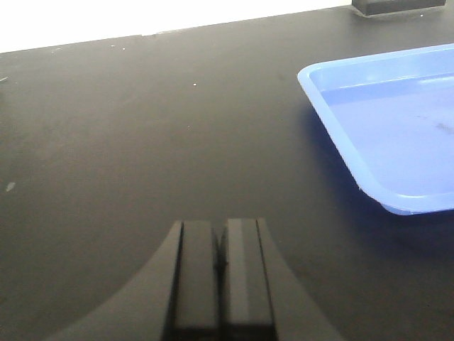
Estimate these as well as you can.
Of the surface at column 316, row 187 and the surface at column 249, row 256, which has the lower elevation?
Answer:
surface at column 316, row 187
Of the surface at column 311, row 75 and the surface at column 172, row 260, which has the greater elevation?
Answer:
surface at column 172, row 260
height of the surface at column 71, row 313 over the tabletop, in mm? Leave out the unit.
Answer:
0
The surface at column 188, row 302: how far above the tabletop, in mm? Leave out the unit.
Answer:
140
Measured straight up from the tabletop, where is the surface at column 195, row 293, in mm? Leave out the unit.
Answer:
140
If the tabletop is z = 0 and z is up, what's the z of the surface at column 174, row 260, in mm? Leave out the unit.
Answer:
139
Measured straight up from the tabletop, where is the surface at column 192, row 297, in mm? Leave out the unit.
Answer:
140
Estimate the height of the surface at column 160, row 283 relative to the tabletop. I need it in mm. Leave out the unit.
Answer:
143
